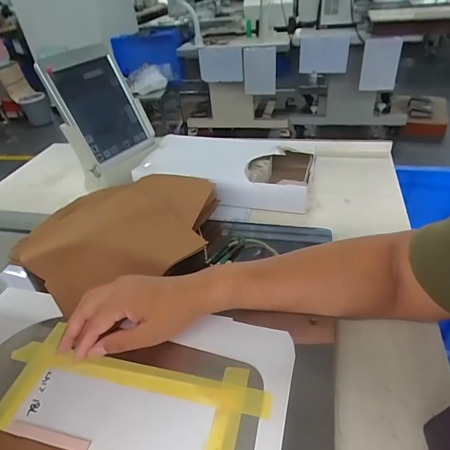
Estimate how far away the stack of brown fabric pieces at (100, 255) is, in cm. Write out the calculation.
Endpoints: (28, 271), (215, 185)
Physical span ≈ 29.4 cm
Apparent span = √((215 - 28)² + (271 - 185)²) = 206 px
Focal length ≈ 340 px
Distance = focal length × physical span / apparent span = 340 × 29.4 / 206 = 48.5 cm
